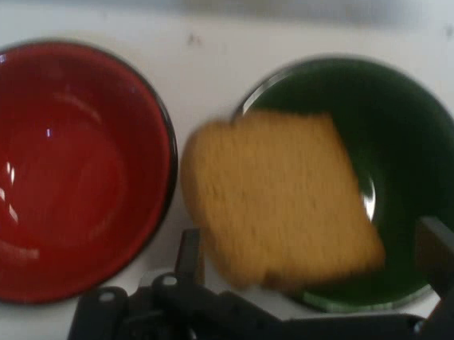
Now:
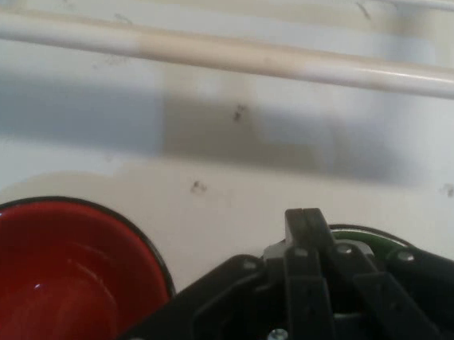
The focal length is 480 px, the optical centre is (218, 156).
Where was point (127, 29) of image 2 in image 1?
out of view
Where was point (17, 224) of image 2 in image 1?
[21, 67]
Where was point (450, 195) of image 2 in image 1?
[449, 35]
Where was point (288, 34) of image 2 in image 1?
out of view
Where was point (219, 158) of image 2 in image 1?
[214, 10]
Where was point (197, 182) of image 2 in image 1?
[192, 36]
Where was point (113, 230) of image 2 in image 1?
[111, 70]
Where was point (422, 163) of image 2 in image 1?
[421, 6]
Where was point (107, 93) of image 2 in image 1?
out of view
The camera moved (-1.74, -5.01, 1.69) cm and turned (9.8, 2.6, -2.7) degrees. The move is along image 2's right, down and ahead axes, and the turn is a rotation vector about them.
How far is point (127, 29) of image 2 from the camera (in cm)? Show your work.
In image 1: out of view, so can't triangulate
Estimated depth ≈ 26.4 cm
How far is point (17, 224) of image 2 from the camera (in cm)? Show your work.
In image 1: (21, 67)
Lens distortion: small
Without the rotation = (21, 67) rotated by (-9.8, -2.6, 2.7) degrees = (1, 140)
Shift in y = 140 - 224 = -84 px
Pixels from centre = 140 - 156 = -16 px
Depth = (focal length · move down - pixels from centre · move ahead) / shift = (480 · (-5.01) - (-16) · 1.69) / (-84) = (-2404.8 - (-27.04)) / (-84) = -2377.76 / (-84) = 28.3 cm
